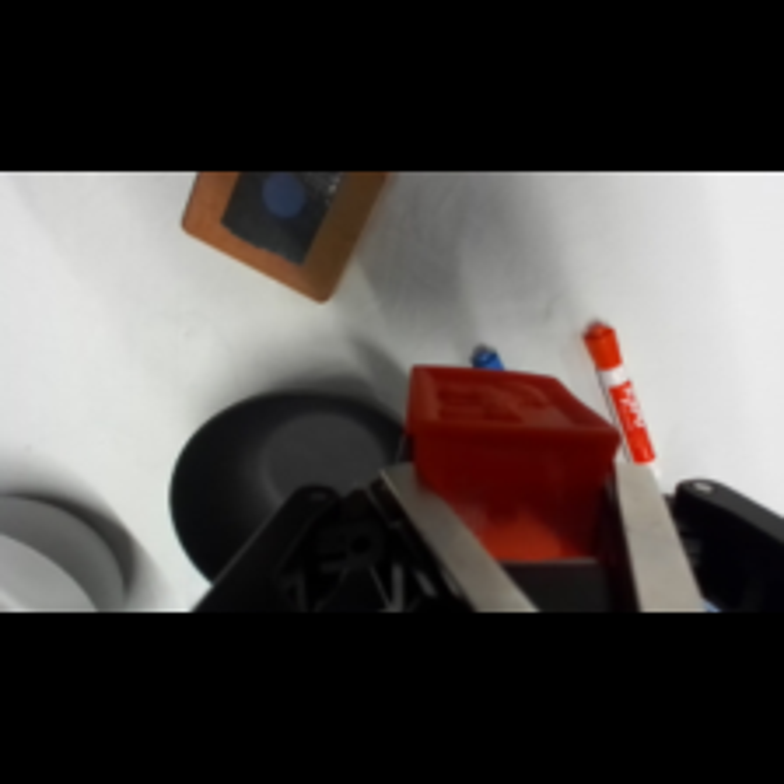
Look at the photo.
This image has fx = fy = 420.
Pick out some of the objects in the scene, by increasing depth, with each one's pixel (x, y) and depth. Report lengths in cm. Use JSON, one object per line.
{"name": "brown picture frame", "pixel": [316, 278], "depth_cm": 23.7}
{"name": "red marker", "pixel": [600, 341], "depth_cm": 26.9}
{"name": "blue marker", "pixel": [484, 358], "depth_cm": 27.8}
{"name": "black bowl", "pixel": [264, 449], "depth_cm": 30.9}

